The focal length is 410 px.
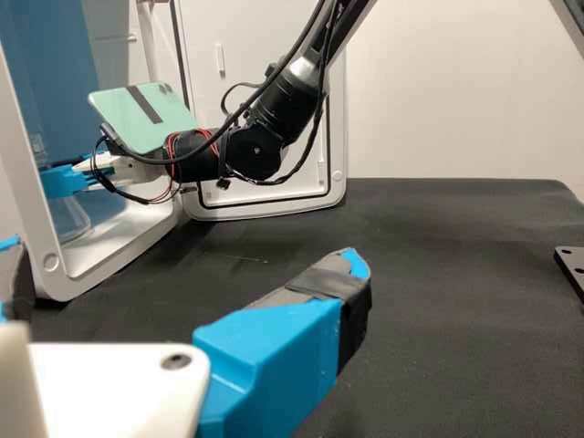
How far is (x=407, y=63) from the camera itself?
0.692m

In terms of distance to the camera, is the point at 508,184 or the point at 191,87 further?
the point at 508,184

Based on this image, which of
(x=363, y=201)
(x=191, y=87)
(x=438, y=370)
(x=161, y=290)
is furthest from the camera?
(x=363, y=201)

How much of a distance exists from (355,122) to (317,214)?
0.214m

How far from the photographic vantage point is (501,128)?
701mm

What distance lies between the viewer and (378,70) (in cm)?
70.5

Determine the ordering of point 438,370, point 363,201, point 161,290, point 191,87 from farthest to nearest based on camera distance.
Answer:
point 363,201 → point 191,87 → point 161,290 → point 438,370

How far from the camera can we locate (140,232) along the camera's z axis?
548 millimetres

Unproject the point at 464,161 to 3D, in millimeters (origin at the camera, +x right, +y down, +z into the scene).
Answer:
(310, -104, 734)

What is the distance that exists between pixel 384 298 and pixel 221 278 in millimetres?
185

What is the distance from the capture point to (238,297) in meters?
0.430

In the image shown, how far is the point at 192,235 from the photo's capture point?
1.943 feet

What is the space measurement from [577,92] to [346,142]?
37.9 centimetres

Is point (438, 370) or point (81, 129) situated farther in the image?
point (81, 129)

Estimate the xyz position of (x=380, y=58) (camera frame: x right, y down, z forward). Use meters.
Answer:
(0.153, -0.274, 0.698)

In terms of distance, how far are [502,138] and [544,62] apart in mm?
127

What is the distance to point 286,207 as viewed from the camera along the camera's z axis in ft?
2.101

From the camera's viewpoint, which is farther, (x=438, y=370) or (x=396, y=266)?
(x=396, y=266)

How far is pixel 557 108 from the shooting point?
2.215 feet

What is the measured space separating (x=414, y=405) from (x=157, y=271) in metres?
0.330

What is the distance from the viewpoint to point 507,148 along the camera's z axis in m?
0.712

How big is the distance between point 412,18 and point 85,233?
1.951 ft

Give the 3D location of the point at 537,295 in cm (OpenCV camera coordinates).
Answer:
(24.2, 7.3, 40.5)
